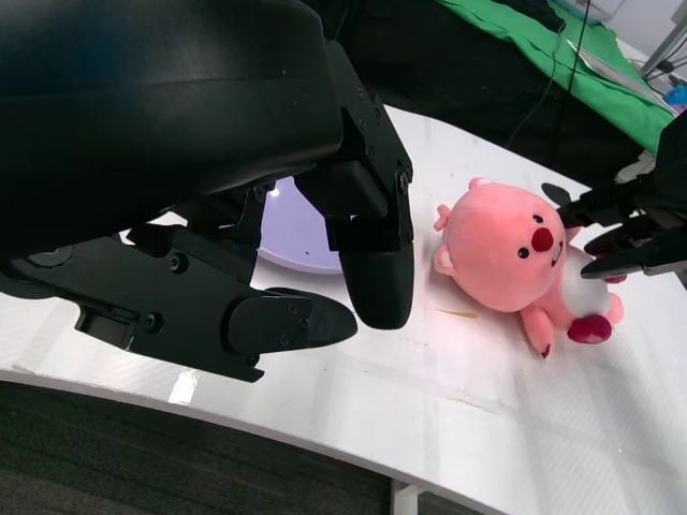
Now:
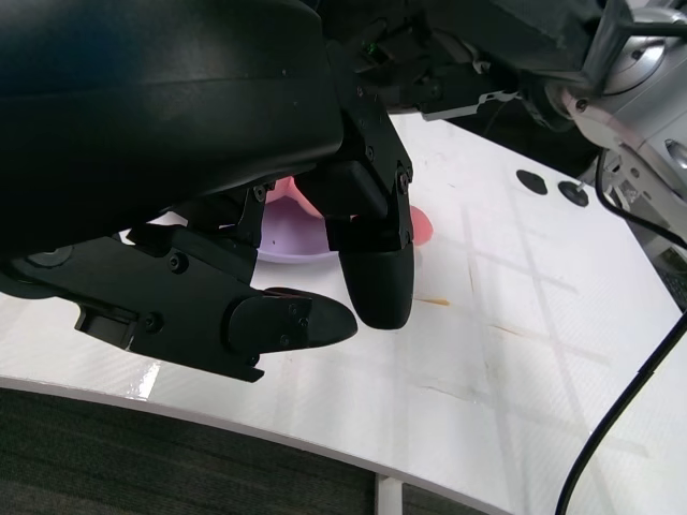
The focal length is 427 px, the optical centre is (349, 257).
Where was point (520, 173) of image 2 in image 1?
[545, 186]
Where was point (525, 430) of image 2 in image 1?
[554, 446]
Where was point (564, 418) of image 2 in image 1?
[593, 435]
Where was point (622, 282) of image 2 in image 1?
[649, 298]
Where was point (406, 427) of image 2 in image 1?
[436, 439]
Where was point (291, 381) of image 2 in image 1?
[324, 390]
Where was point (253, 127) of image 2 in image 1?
on the gripper
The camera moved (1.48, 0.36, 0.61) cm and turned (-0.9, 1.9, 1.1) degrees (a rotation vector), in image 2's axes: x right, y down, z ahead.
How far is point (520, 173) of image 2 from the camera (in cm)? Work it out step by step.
Match in image 1: (545, 186)
Lens distortion: small
Corrected for the turn = (545, 186) rotated by (0.9, -1.9, -1.1) degrees = (527, 177)
Parallax in x = 527 - 520 = 7 px, too small to triangulate
Depth by eye ~ 69.4 cm
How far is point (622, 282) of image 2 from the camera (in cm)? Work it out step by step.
Match in image 1: (649, 298)
Lens distortion: small
Corrected for the turn = (649, 298) rotated by (0.9, -1.9, -1.1) degrees = (629, 285)
Parallax in x = 629 - 622 = 7 px, too small to triangulate
Depth by eye ~ 58.2 cm
